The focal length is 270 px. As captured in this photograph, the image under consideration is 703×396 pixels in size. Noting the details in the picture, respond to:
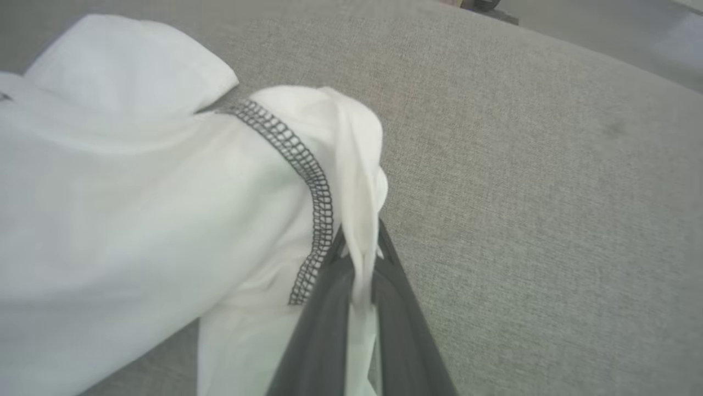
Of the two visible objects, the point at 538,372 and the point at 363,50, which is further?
the point at 363,50

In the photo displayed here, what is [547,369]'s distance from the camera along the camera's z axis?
121 mm

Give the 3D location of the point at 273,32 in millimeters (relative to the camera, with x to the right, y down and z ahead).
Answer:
(-48, -102, 165)

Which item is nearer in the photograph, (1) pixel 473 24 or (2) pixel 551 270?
(2) pixel 551 270

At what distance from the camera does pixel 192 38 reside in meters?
0.160

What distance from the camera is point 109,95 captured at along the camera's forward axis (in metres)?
0.133

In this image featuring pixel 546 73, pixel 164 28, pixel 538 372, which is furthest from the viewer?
pixel 546 73

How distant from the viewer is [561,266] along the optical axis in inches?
5.26

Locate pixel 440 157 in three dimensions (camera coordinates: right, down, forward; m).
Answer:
(0.048, -0.022, 0.146)

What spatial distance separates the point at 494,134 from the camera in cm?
15.3

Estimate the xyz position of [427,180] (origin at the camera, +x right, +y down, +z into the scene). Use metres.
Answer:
(0.039, -0.009, 0.142)

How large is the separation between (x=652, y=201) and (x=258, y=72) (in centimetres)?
24.0

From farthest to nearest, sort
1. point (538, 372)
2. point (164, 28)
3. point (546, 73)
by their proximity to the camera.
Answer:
point (546, 73)
point (164, 28)
point (538, 372)

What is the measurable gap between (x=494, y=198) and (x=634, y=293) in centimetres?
8.6

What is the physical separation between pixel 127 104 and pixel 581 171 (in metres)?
0.247

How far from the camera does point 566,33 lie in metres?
0.604

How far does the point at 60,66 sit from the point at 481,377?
0.255 m

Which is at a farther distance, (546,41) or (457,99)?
(546,41)

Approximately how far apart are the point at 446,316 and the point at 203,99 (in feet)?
0.539

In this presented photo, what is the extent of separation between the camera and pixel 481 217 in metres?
0.138

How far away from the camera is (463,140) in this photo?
0.150 meters

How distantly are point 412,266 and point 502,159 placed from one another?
0.079 meters

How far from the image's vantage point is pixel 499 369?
4.70 inches
